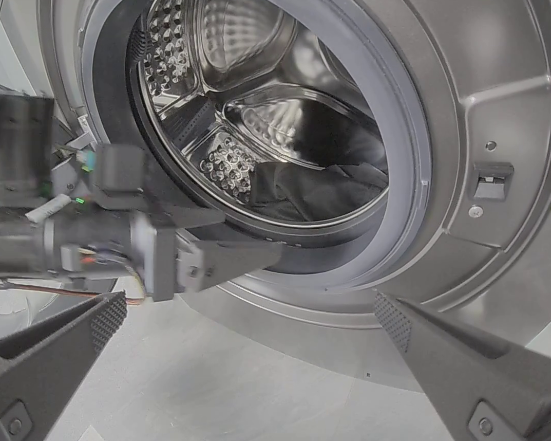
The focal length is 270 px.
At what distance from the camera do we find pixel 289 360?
21.05 inches

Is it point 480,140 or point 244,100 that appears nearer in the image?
point 480,140

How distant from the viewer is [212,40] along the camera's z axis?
42.9cm

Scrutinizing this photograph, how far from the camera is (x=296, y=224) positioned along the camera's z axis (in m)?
0.349

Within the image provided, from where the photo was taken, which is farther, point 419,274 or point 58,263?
point 419,274

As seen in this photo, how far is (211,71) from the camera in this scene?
0.486m

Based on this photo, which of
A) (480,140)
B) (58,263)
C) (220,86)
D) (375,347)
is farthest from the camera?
(220,86)

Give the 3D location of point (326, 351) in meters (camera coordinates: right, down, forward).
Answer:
(0.081, 0.208, 0.412)

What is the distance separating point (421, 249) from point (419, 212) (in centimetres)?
3.9

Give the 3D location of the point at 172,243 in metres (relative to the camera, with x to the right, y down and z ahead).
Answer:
(-0.060, 0.015, 0.152)

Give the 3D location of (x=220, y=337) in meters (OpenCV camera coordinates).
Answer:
(-0.122, 0.276, 0.604)

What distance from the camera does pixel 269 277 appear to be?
30.9cm

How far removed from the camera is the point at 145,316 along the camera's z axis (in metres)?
0.685

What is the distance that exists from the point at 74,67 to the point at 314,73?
0.354 meters

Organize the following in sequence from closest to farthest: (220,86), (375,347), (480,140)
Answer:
(480,140) → (375,347) → (220,86)

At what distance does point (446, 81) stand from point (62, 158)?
37.5 centimetres

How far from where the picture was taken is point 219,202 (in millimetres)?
379

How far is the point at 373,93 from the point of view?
11.3cm

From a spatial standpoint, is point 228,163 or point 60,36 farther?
point 228,163

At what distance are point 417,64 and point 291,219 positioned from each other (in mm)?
312

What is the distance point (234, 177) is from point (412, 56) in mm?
440

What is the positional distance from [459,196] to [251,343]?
54.4 centimetres

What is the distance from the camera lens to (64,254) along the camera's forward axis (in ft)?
0.450
